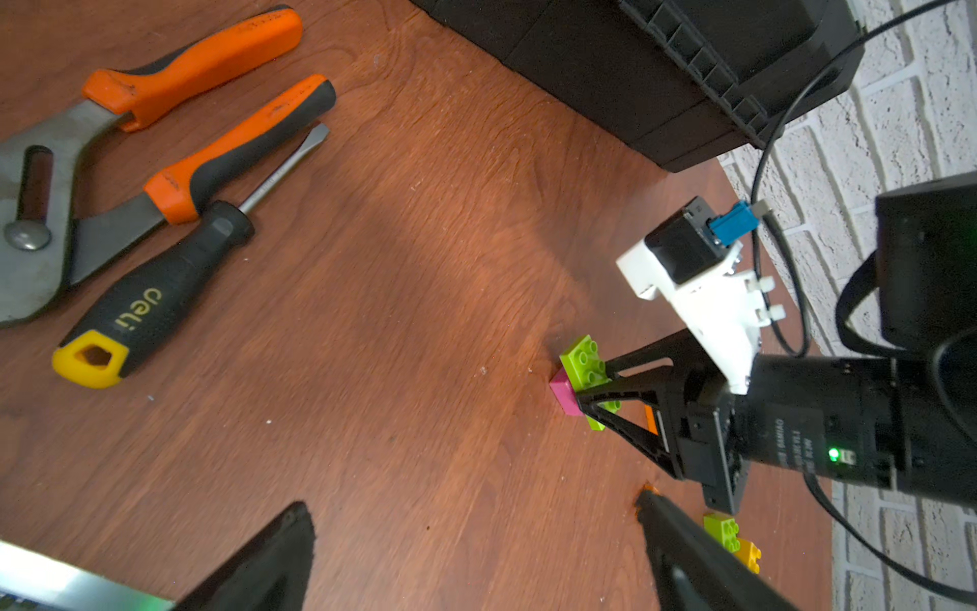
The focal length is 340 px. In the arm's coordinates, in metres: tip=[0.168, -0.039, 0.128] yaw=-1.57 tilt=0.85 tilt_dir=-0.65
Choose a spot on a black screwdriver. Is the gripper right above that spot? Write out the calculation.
Black screwdriver: at (140, 310)
Going straight down, the gripper lands at: (358, 443)
Error right in the picture ≈ -0.093 m
Error up in the picture ≈ 0.059 m
Picture right, in the arm's axes = (cos(yaw), sin(yaw)) = (cos(-1.57), sin(-1.57)) = (0.001, -1.000)
Picture up, in the arm's axes = (-sin(yaw), cos(yaw)) = (1.000, 0.001)
Move = error right * picture right + error up * picture up = -0.093 * (0.001, -1.000) + 0.059 * (1.000, 0.001) = (0.059, 0.093) m
New position = tip + move = (0.168, -0.039) + (0.059, 0.093) = (0.227, 0.054) m
Distance to move = sqrt(0.059^2 + 0.093^2) = 0.110 m
Lined up (within 0.02 m)? 0.110 >= 0.02, so no
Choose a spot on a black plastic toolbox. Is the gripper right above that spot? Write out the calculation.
Black plastic toolbox: at (687, 75)
Going straight down, the gripper lands at: (358, 443)
Error right in the picture ≈ 0.231 m
Error up in the picture ≈ 0.270 m
Picture right, in the arm's axes = (cos(yaw), sin(yaw)) = (cos(-1.57), sin(-1.57)) = (0.001, -1.000)
Picture up, in the arm's axes = (-sin(yaw), cos(yaw)) = (1.000, 0.001)
Move = error right * picture right + error up * picture up = 0.231 * (0.001, -1.000) + 0.270 * (1.000, 0.001) = (0.270, -0.231) m
New position = tip + move = (0.168, -0.039) + (0.270, -0.231) = (0.438, -0.270) m
Distance to move = sqrt(0.270^2 + (-0.231)^2) = 0.355 m
Lined up (within 0.02 m)? 0.355 >= 0.02, so no
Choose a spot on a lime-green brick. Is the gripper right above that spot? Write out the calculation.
Lime-green brick: at (585, 367)
Going straight down, the gripper lands at: (358, 443)
Error right in the picture ≈ 0.171 m
Error up in the picture ≈ 0.041 m
Picture right, in the arm's axes = (cos(yaw), sin(yaw)) = (cos(-1.57), sin(-1.57)) = (0.001, -1.000)
Picture up, in the arm's axes = (-sin(yaw), cos(yaw)) = (1.000, 0.001)
Move = error right * picture right + error up * picture up = 0.171 * (0.001, -1.000) + 0.041 * (1.000, 0.001) = (0.041, -0.171) m
New position = tip + move = (0.168, -0.039) + (0.041, -0.171) = (0.209, -0.210) m
Distance to move = sqrt(0.041^2 + (-0.171)^2) = 0.176 m
Lined up (within 0.02 m)? 0.176 >= 0.02, so no
